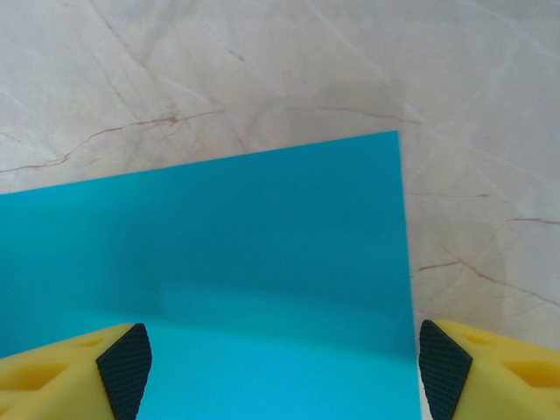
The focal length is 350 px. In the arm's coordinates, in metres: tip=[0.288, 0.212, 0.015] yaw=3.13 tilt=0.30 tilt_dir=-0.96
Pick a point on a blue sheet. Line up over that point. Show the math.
Blue sheet: pixel (259, 264)
Where the gripper would land: (285, 327)
Offset right in the picture ≈ -0.008 m
Offset up in the picture ≈ 0.019 m
Picture right, in the arm's axes = (cos(yaw), sin(yaw)) = (cos(3.13), sin(3.13)) = (-1.000, 0.012)
Picture up, in the arm's axes = (-sin(yaw), cos(yaw)) = (-0.012, -1.000)
Move = offset right · picture right + offset up · picture up = -0.008 · (-1.000, 0.012) + 0.019 · (-0.012, -1.000) = (0.008, -0.019) m
New position = tip + move = (0.288, 0.212) + (0.008, -0.019) = (0.296, 0.193) m
Distance to move = √(0.008² + (-0.019)²) = 0.021 m
Lined up before moving (within 0.02 m)? 0.021 ≥ 0.02, so no
